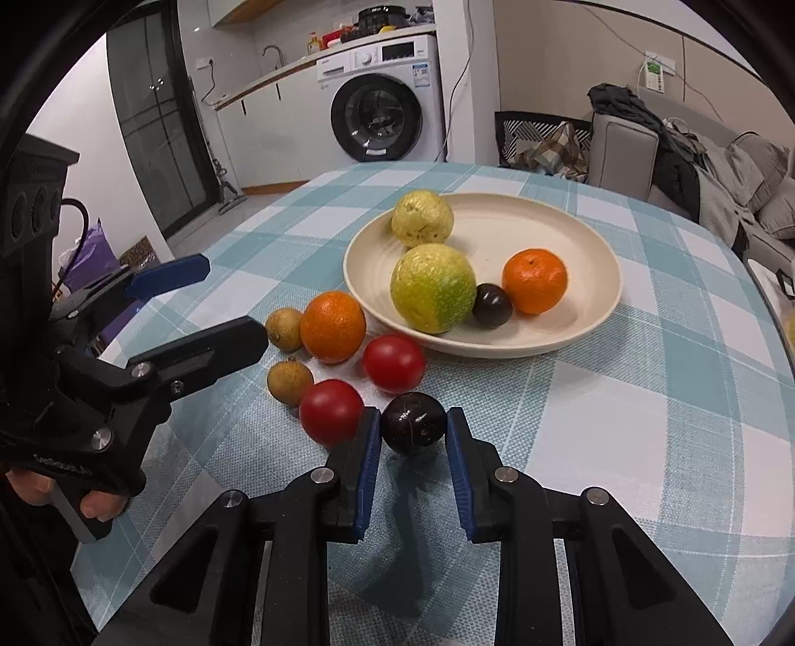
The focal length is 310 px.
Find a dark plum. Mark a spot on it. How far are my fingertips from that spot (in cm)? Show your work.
Where the fingertips would meet: at (413, 427), depth ≈ 12.9 cm
Dark plum: at (414, 422), depth ≈ 11.2 cm
Forward = object depth − fingertip depth = 11.2 − 12.9 = -1.7 cm
Right of the fingertips ≈ 0.0 cm
Down from the fingertips ≈ -0.7 cm
Total distance = √(forward² + right² + down²) = √((-1.7)² + 0.0² + (-0.7)²) = 1.8 cm
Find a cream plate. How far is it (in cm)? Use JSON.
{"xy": [592, 238], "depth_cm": 19.9}
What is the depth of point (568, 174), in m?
1.180
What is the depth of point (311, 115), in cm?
125.0
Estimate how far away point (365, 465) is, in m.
0.087
